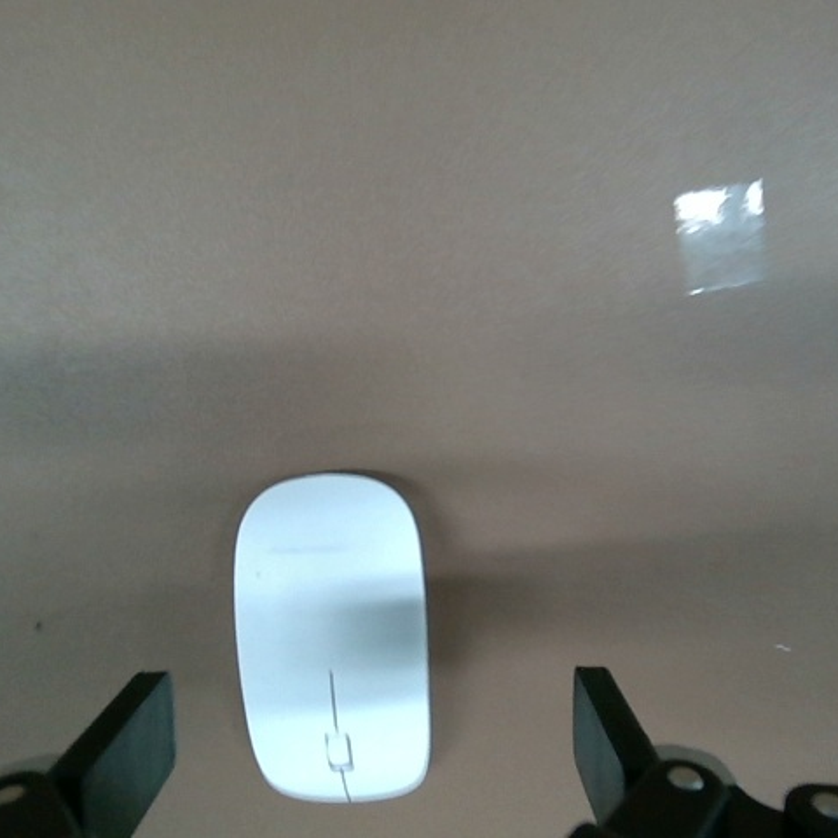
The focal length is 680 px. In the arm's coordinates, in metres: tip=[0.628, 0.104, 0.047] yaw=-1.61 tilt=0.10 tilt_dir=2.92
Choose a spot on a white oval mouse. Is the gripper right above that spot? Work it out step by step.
White oval mouse: at (330, 576)
Spot straight below the gripper: (389, 593)
Offset right in the image ≈ -0.019 m
Offset up in the image ≈ 0.004 m
Image right, in the arm's axes = (cos(yaw), sin(yaw)) = (cos(-1.61), sin(-1.61)) = (-0.039, -0.999)
Image up, in the arm's axes = (-sin(yaw), cos(yaw)) = (0.999, -0.039)
Move = offset right × image right + offset up × image up = -0.019 × (-0.039, -0.999) + 0.004 × (0.999, -0.039) = (0.005, 0.019) m
Goal = tip + move = (0.628, 0.104) + (0.005, 0.019) = (0.633, 0.123) m
Length of the move = √(0.005² + 0.019²) = 0.01965 m
Lined up (within 0.02 m)? 0.01965 < 0.02, so yes
